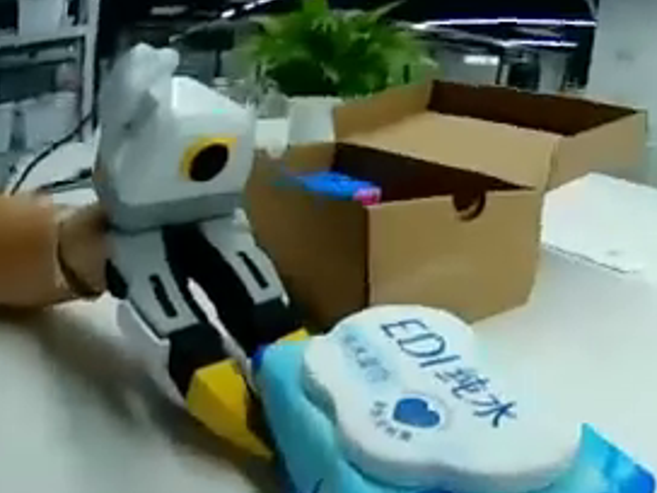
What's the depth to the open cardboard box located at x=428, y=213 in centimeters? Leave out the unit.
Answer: 29.2
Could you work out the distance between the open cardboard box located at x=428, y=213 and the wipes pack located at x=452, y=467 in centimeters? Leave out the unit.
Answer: 18.3
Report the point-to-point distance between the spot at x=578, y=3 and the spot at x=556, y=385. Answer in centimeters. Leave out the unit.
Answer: 582.8
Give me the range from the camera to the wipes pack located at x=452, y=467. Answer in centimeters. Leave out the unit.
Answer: 13.0
